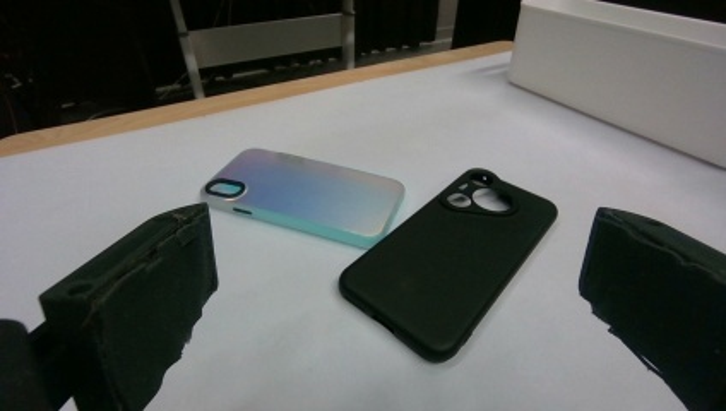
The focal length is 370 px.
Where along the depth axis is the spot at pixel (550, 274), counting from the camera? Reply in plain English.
The depth of the spot at pixel (550, 274) is 9.2 inches.
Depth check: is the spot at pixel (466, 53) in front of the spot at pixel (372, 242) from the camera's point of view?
no
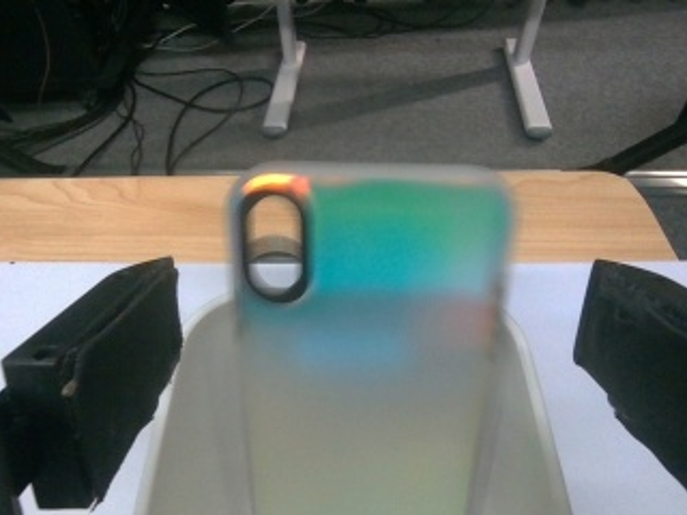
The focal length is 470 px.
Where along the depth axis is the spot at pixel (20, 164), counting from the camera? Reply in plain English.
The depth of the spot at pixel (20, 164) is 49.6 inches.
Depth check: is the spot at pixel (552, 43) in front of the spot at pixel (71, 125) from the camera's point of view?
no
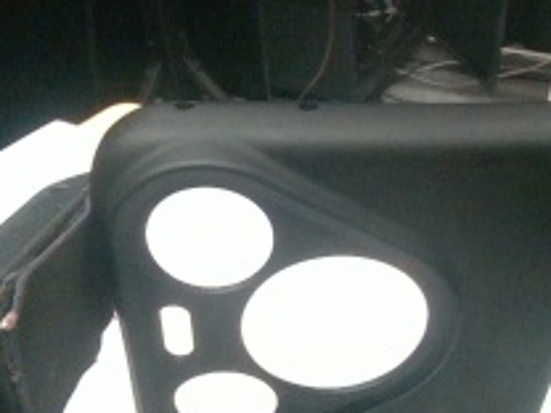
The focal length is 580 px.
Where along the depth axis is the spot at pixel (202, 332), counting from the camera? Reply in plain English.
The depth of the spot at pixel (202, 332) is 3.5 inches.
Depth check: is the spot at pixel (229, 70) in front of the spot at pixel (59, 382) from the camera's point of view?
no
